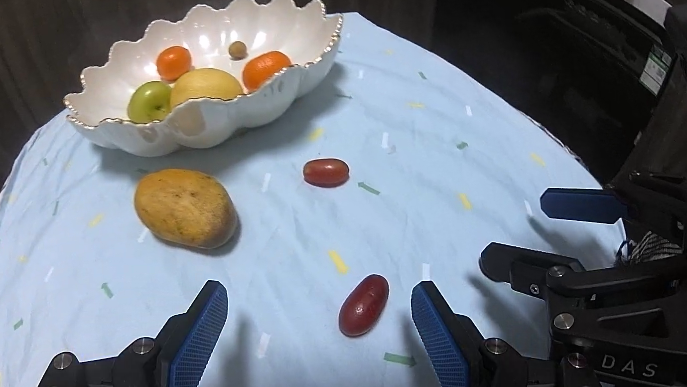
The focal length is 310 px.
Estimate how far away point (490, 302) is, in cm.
14.2
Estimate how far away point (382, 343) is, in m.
0.137
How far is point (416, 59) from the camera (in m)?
0.307
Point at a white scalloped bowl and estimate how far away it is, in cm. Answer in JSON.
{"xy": [307, 35], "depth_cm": 29.7}
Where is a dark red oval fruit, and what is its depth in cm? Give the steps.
Location: (327, 173)
Endpoints: (303, 173), (348, 173)
Span in the image = 348 − 303 = 45 px
Physical span ≈ 3.0 cm
Distance from the camera = focal length × physical span ÷ span in the image = 310 × 3.0 ÷ 45 = 20.7 cm
